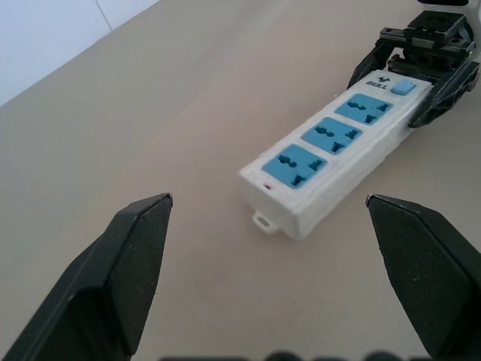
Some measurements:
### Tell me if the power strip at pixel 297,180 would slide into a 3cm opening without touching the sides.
No

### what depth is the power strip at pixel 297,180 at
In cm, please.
Approx. 21.6cm

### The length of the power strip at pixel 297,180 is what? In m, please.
Approx. 0.185m

